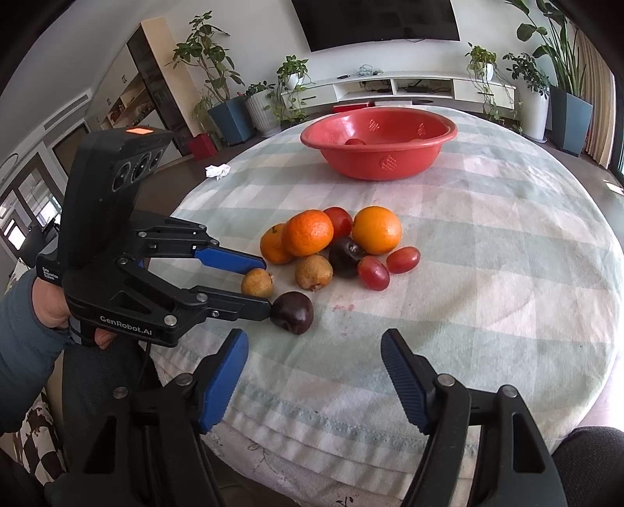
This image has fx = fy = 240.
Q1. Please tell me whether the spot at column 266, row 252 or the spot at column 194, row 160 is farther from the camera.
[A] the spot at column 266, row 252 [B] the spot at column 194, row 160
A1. [B] the spot at column 194, row 160

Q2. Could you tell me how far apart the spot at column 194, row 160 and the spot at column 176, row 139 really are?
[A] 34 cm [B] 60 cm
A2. [B] 60 cm

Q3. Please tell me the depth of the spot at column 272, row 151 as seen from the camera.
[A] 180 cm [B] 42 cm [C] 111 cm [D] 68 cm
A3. [B] 42 cm

